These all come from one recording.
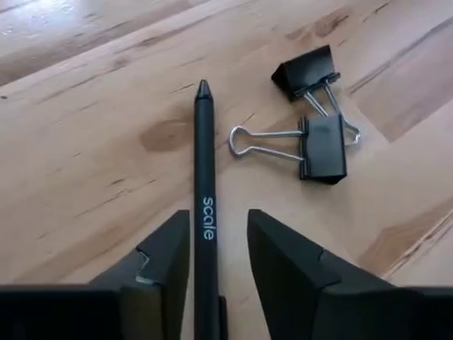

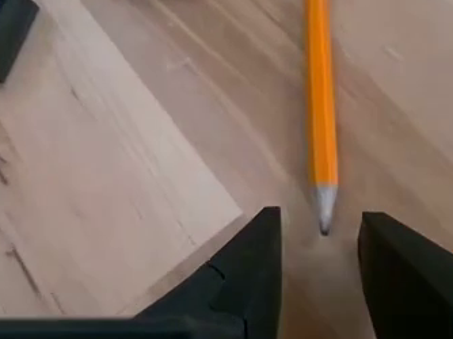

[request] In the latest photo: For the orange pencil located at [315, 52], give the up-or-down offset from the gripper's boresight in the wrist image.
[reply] 1.4 inches up
